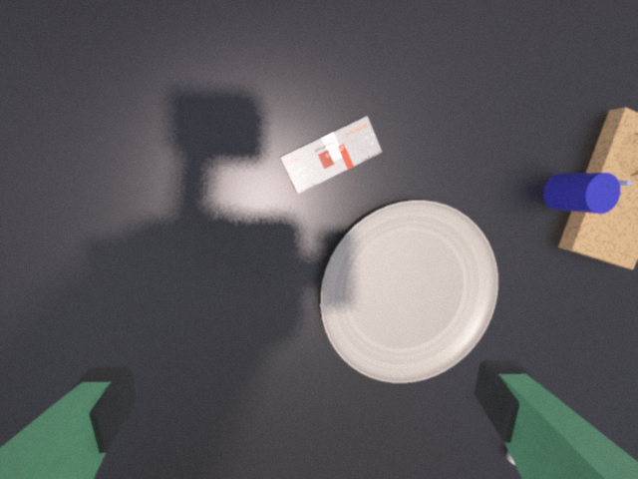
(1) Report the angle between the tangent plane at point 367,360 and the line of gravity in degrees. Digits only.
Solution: 67
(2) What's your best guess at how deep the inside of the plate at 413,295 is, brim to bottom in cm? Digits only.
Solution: 1.2
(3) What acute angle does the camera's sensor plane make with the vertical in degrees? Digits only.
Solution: 76
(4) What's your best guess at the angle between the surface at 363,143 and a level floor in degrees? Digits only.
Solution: 0
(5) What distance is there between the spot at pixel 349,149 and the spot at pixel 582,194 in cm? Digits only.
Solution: 20.4
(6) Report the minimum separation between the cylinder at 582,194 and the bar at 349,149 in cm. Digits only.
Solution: 17.3
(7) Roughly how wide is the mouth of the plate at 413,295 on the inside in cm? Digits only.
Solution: 16.8
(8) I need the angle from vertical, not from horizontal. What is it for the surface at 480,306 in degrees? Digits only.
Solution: 65
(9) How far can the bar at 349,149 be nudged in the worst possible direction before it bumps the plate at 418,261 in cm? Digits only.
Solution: 4.2
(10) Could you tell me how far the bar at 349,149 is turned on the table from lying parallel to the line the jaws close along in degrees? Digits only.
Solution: 25
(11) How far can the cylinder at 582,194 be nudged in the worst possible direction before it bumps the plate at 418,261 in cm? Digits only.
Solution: 7.7
